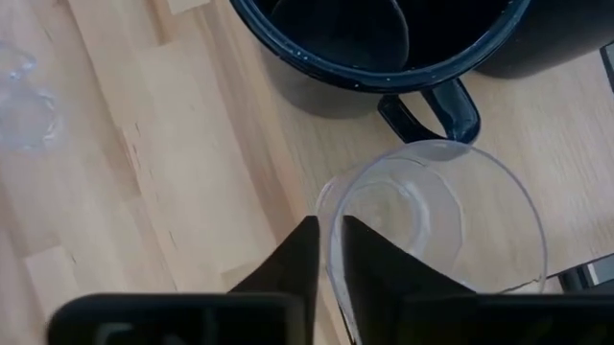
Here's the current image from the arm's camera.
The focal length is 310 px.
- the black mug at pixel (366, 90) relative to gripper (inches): 0.3 to the right / 1.8 up / 0.0 forward
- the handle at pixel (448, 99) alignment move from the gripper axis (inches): 1.7 to the right / 1.6 up
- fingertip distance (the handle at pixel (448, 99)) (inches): 2.5
